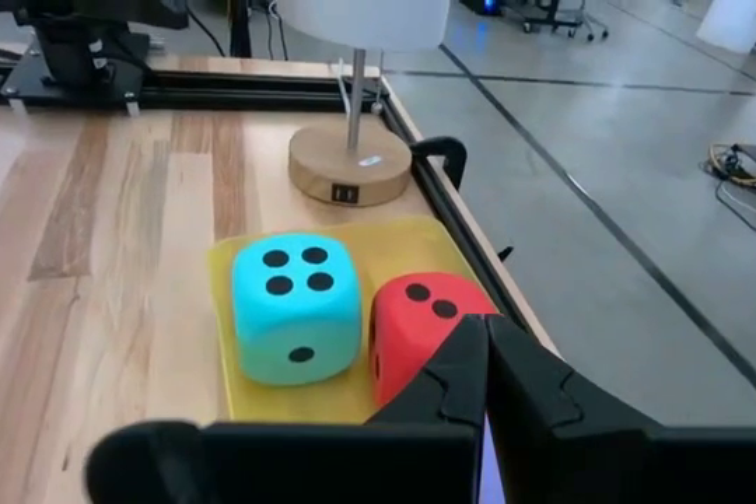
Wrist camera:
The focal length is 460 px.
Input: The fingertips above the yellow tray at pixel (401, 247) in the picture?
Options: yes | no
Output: no
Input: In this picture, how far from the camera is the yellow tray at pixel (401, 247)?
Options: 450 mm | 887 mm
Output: 450 mm
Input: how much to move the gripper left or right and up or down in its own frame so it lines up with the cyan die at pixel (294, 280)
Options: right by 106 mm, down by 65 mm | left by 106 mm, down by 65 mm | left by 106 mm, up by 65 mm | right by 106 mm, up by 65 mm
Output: left by 106 mm, down by 65 mm
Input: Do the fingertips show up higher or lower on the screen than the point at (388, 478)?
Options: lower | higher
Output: higher
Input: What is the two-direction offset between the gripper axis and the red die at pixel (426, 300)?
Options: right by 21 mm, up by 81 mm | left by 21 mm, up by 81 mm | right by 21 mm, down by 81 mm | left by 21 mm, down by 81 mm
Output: left by 21 mm, down by 81 mm
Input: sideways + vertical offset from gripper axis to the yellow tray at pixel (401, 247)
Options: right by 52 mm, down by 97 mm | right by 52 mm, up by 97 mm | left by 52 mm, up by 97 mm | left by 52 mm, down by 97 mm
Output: left by 52 mm, down by 97 mm
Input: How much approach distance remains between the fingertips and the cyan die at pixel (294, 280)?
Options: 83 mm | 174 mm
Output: 174 mm
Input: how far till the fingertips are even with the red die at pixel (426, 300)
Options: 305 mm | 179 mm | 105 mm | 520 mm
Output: 179 mm
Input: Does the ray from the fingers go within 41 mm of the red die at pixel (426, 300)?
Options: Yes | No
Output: No
